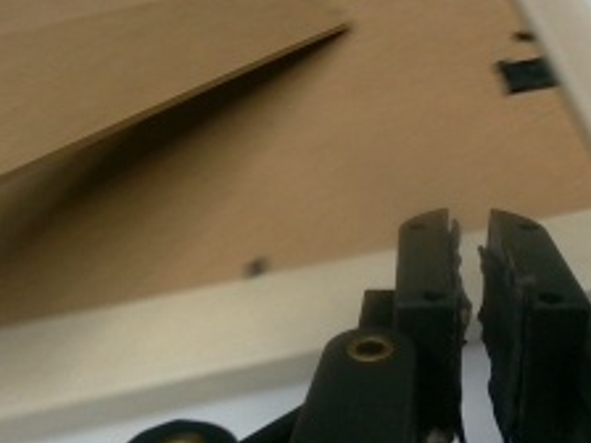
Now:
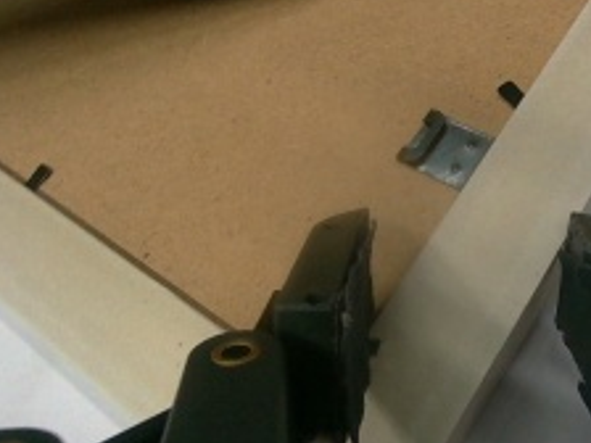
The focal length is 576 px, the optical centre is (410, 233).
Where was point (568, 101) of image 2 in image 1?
hidden
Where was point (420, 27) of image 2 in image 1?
[435, 181]
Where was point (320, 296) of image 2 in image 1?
on the gripper
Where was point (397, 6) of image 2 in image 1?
[418, 155]
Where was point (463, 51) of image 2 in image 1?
[467, 214]
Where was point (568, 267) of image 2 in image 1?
on the gripper
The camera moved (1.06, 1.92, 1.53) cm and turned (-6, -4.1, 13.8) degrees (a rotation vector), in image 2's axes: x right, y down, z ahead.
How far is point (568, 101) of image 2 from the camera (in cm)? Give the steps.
Same point in image 1: hidden, so can't triangulate
Estimated depth ≈ 11.8 cm
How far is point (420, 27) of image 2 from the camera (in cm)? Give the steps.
Same point in image 1: (435, 181)
Lens distortion: small
Without the rotation = (435, 181) rotated by (6, 4.1, -13.8) degrees = (456, 110)
Disparity in y = 110 - 27 = 83 px
Pixels from centre = 110 - 233 = -123 px
Depth = (focal length · move down - pixels from centre · move ahead) / disparity = (576 · 1.92 - (-123) · 1.53) / 83 = (1105.92 - (-188.19)) / 83 = 1294.11 / 83 = 15.6 cm
